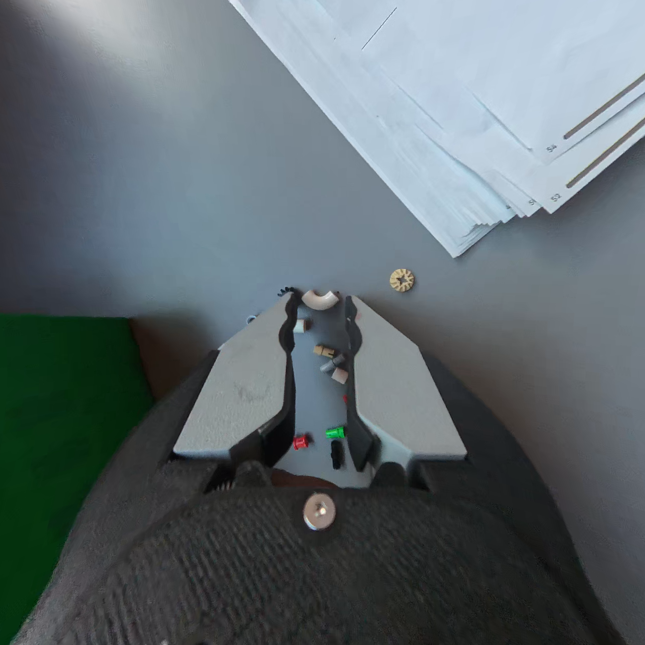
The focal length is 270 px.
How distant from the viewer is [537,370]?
148 mm

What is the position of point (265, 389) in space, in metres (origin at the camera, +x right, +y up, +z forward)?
(-0.017, -0.020, 0.080)

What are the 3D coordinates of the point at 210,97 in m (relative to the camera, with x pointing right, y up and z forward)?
(-0.066, 0.132, 0.158)

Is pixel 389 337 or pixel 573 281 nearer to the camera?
pixel 389 337

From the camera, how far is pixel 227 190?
0.532 feet

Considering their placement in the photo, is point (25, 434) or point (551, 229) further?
point (551, 229)

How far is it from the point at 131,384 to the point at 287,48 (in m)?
0.212

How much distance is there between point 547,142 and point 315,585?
0.594 feet

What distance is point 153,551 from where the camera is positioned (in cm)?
4.5

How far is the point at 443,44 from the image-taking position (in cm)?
13.2

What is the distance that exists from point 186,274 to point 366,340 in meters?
0.131

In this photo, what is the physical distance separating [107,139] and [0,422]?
6.59 inches

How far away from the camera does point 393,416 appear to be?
0.072 m

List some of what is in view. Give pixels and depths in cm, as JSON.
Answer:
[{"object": "grey table", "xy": [139, 174], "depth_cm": 16.9}, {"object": "tan gear", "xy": [402, 280], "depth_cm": 15.3}, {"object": "green bin", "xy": [52, 401], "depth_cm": 12.0}, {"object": "open booklet", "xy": [454, 122], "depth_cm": 13.5}]

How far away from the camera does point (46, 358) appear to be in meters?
0.122

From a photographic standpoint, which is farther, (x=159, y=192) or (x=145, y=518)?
(x=159, y=192)

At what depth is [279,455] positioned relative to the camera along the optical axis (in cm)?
7.6

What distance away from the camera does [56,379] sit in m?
0.123
